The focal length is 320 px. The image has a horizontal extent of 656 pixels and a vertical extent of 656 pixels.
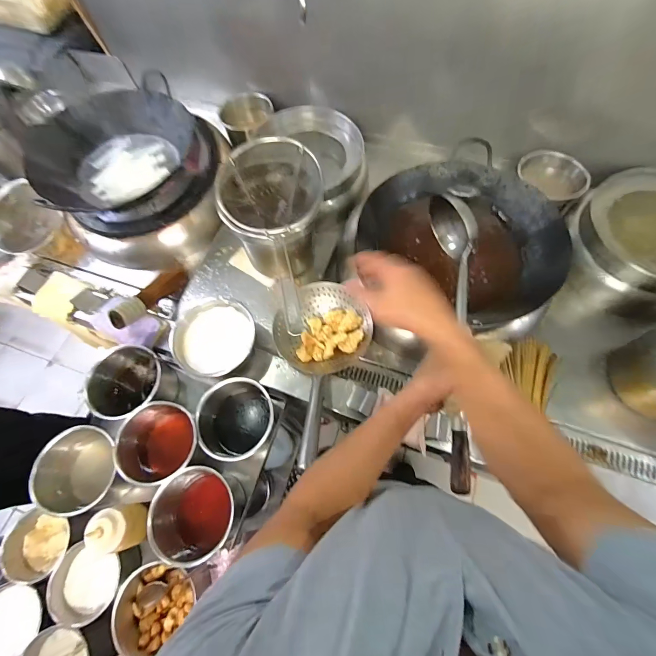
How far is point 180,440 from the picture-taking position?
0.686 meters

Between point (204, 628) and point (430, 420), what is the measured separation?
0.541 m

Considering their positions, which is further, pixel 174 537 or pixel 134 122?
pixel 134 122

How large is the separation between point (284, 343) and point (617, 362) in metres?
0.748

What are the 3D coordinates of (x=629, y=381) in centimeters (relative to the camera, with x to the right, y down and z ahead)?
(66.1, 11.7, 71.0)

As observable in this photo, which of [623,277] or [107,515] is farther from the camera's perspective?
[623,277]

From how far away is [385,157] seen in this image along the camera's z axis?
104.4 cm

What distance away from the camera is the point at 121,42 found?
1092mm

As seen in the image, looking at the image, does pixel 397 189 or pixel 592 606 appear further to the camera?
pixel 397 189

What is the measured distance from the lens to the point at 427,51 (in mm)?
809

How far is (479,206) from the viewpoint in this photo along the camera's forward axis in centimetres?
77.1

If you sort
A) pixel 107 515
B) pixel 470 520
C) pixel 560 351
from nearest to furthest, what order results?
1. pixel 470 520
2. pixel 107 515
3. pixel 560 351

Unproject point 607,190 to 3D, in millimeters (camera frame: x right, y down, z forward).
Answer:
(672, -331, 777)

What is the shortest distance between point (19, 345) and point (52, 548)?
145.6 centimetres

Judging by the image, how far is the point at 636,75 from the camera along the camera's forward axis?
78.7 cm

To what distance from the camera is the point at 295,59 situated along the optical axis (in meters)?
0.937

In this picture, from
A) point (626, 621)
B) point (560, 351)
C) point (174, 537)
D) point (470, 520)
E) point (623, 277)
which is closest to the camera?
point (626, 621)

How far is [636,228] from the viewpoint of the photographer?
728mm

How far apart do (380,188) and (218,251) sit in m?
0.478

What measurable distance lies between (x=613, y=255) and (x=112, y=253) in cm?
128.7

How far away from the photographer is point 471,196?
2.527 ft

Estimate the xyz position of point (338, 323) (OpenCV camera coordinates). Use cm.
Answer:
(2.6, -1.1, 79.2)

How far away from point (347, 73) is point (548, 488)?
108.1cm
